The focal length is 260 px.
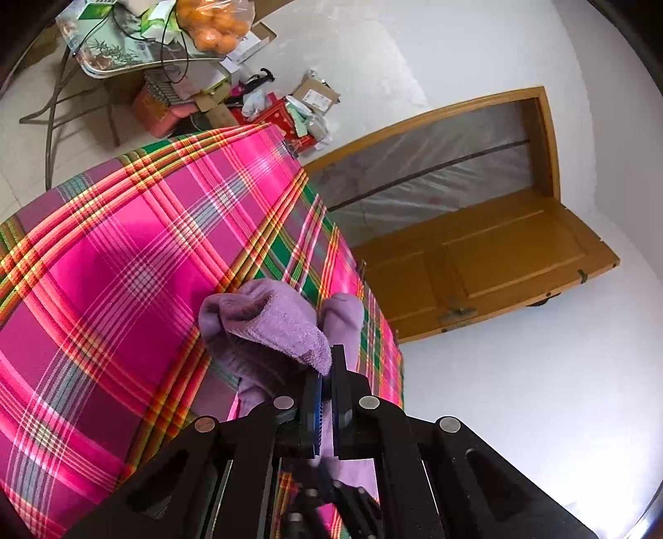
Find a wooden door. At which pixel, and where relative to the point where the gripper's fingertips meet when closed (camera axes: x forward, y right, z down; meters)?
(489, 265), offset (1.062, 0.865, -0.140)

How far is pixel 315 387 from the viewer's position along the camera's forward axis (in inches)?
3.56

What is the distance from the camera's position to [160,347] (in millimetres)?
151

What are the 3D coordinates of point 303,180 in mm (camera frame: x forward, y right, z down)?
(478, -54, -207)

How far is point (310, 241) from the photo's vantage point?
42.7cm

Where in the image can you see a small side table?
(116, 62)

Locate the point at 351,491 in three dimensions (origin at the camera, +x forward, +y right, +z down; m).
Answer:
(0.164, 0.018, 0.174)

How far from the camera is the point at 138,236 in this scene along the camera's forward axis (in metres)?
0.154

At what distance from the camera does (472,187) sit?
5.267 feet

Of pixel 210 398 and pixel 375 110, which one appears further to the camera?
pixel 375 110

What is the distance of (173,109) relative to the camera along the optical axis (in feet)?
2.471

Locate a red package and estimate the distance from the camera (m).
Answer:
[281,120], 0.982 m

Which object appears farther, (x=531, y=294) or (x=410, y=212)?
(x=410, y=212)

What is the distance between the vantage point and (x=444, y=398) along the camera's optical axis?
42.73 inches

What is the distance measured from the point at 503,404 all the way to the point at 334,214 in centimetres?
169.1

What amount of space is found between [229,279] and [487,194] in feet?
6.638

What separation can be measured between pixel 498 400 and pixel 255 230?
122.3cm

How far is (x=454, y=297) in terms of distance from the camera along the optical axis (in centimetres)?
118.2

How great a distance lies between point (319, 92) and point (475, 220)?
4.254 ft

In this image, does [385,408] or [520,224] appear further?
[520,224]
